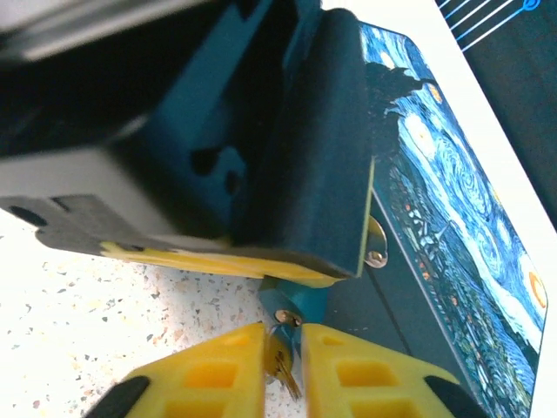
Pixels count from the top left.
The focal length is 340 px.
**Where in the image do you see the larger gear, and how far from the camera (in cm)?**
I'd need a view that shows the larger gear, and this one doesn't.

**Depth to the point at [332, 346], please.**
Around 7.6 centimeters.

